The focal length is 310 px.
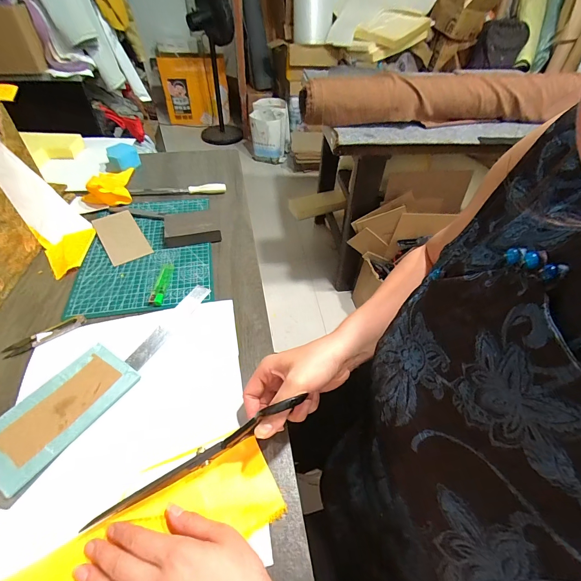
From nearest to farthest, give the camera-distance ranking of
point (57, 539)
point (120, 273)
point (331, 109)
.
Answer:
point (57, 539)
point (120, 273)
point (331, 109)

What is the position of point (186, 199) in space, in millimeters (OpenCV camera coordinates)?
(-223, -194, 671)

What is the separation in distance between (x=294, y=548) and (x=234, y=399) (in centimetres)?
15.9

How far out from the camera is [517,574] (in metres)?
0.174

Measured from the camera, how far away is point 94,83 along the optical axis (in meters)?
1.192

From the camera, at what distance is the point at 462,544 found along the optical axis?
0.666 feet

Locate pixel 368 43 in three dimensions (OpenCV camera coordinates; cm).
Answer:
(49.9, -156.8, 200.0)

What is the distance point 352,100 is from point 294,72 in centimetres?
178.9

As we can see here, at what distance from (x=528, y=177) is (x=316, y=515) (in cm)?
49.8

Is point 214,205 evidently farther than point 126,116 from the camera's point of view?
No

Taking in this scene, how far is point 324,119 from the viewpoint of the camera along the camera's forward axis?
915 mm

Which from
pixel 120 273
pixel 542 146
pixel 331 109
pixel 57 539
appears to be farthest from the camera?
pixel 331 109

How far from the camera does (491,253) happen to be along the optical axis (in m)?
0.221

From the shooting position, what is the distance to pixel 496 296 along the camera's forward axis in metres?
0.206

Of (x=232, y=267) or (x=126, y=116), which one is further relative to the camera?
(x=126, y=116)

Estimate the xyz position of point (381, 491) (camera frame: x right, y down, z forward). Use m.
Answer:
(0.097, 0.215, 0.335)

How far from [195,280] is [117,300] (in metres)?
0.120

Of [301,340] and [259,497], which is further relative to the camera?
[301,340]

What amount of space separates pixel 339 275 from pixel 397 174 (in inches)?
20.07

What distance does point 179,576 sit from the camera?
0.242 meters

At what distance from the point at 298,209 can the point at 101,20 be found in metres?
1.075

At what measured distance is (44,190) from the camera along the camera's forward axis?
0.554 m

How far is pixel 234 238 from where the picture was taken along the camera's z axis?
0.594 meters
